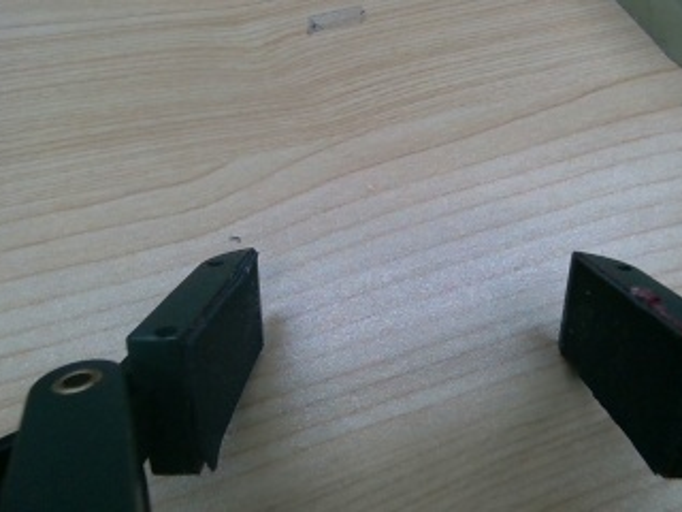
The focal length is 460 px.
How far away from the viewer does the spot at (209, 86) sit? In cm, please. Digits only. 14.8
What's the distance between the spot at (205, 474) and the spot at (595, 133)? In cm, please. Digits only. 13.6
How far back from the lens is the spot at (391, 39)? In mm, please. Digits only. 156
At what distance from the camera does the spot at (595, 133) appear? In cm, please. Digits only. 13.2
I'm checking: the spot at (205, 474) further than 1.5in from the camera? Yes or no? yes
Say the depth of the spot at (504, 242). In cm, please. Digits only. 11.5
